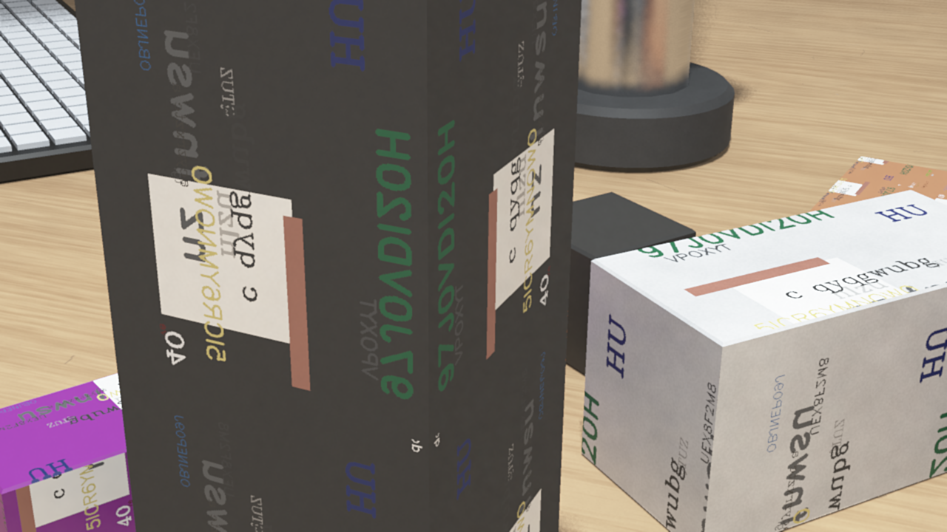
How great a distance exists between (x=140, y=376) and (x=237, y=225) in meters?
0.047

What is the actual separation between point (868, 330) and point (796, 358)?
27 mm

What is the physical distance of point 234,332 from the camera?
0.254 metres

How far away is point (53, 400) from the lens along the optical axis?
1.262 feet

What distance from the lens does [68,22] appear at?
911 mm

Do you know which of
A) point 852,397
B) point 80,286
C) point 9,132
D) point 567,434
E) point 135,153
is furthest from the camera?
point 9,132

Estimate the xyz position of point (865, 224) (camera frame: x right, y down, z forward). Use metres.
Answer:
(0.131, -0.014, 0.433)

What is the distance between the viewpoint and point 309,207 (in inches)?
9.24

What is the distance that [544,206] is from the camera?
27.9 centimetres

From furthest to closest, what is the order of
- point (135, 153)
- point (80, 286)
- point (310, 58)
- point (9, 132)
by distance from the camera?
point (9, 132), point (80, 286), point (135, 153), point (310, 58)

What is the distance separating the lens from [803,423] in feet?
1.250

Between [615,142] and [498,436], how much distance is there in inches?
16.51

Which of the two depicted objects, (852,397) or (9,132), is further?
(9,132)

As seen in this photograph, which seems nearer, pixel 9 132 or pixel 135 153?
pixel 135 153

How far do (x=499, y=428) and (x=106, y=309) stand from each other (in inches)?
11.76

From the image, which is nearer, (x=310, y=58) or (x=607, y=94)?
(x=310, y=58)

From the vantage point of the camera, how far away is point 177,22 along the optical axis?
0.232 m

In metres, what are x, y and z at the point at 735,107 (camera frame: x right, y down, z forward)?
(0.161, -0.098, 0.799)

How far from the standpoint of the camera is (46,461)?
0.355 metres

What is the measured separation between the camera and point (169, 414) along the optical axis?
0.885ft

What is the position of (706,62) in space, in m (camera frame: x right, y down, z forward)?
(0.161, -0.140, 0.895)

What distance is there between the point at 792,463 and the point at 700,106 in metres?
0.333

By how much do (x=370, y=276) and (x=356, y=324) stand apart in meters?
0.011
